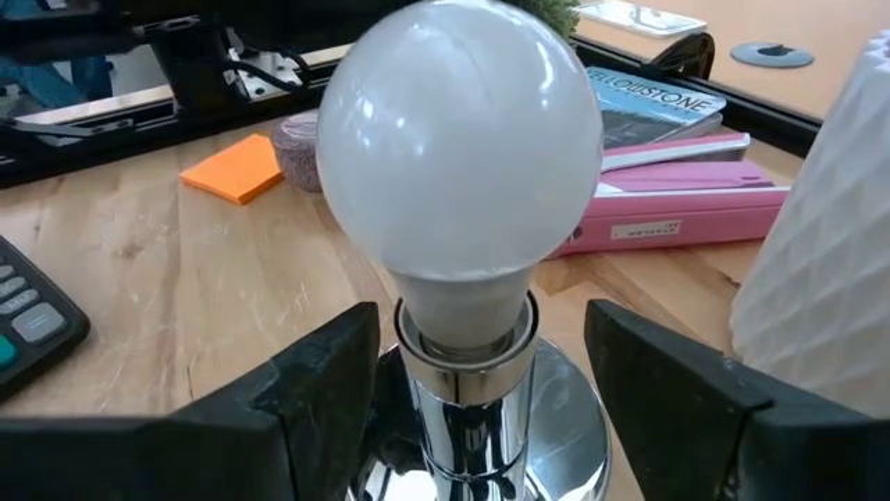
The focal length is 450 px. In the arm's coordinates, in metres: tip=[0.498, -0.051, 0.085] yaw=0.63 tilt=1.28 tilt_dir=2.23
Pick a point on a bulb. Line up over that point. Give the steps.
Bulb: at (459, 150)
Going straight down, the gripper lands at: (500, 494)
Offset right in the image ≈ -0.002 m
Offset up in the image ≈ -0.022 m (as if seen from straight overhead; perspective puts the point's pixel above the landing spot)
Image right, in the arm's axes = (cos(yaw), sin(yaw)) = (cos(0.63), sin(0.63)) = (0.808, 0.589)
Image up, in the arm's axes = (-sin(yaw), cos(yaw)) = (-0.589, 0.808)
Move = offset right × image right + offset up × image up = -0.002 × (0.808, 0.589) + (-0.022) × (-0.589, 0.808) = (0.011, -0.019) m
New position = tip + move = (0.498, -0.051) + (0.011, -0.019) = (0.509, -0.070) m
Length of the move = √(0.011² + (-0.019)²) = 0.022 m
Lined up before the move (within 0.02 m)? 0.022 ≥ 0.02, so no
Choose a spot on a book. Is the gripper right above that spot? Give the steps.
Book: at (654, 110)
Going straight down, the gripper lands at: (500, 494)
Offset right in the image ≈ 0.150 m
Offset up in the image ≈ 0.278 m
Image right, in the arm's axes = (cos(yaw), sin(yaw)) = (cos(0.63), sin(0.63)) = (0.808, 0.589)
Image up, in the arm's axes = (-sin(yaw), cos(yaw)) = (-0.589, 0.808)
Move = offset right × image right + offset up × image up = 0.150 × (0.808, 0.589) + 0.278 × (-0.589, 0.808) = (-0.043, 0.313) m
New position = tip + move = (0.498, -0.051) + (-0.043, 0.313) = (0.455, 0.262) m
Length of the move = √((-0.043)² + 0.313²) = 0.316 m
Lined up (within 0.02 m)? 0.316 ≥ 0.02, so no
